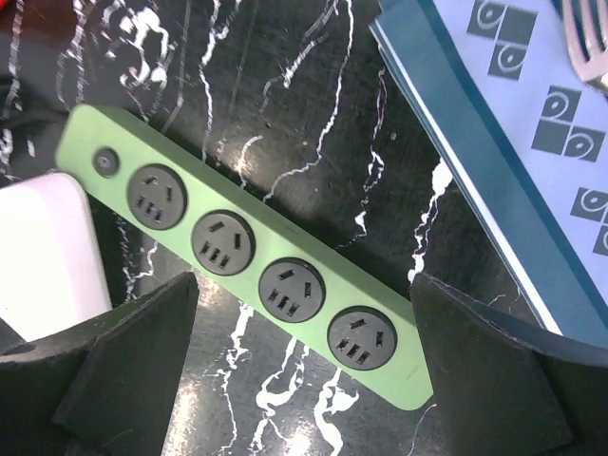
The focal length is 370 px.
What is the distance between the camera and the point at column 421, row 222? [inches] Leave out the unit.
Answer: 8.1
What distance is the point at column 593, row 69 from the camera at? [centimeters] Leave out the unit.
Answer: 17.2
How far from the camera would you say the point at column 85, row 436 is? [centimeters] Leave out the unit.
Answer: 7.5
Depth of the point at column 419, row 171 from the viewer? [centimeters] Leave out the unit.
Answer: 20.1
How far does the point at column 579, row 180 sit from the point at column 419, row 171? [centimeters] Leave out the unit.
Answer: 7.8
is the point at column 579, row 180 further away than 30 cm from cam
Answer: no
